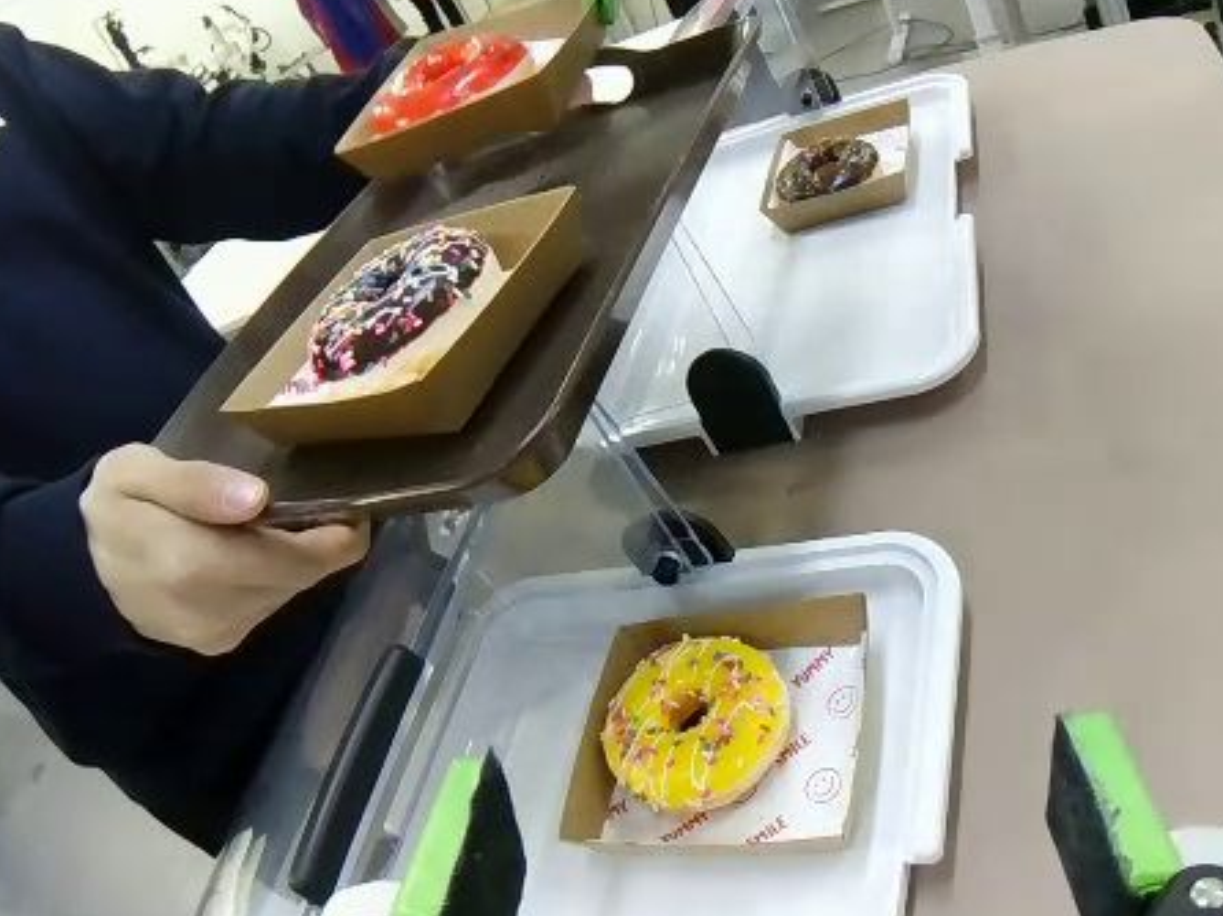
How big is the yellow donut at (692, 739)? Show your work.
Actual size ≈ 9.1 cm
Opposite edges: (647, 799), (750, 644)
Size in the image = √((750 − 647)² + (799 − 644)²) = 186 px
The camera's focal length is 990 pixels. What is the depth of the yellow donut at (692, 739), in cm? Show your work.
Distance = focal length × actual size ÷ size in the image = 990 × 9.1 ÷ 186 = 48.4 cm
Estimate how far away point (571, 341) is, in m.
0.344
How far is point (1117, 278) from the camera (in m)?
0.628
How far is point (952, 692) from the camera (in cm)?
43.1
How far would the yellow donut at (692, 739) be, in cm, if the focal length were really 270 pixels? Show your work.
Distance = focal length × actual size ÷ size in the image = 270 × 9.1 ÷ 186 = 13.2 cm
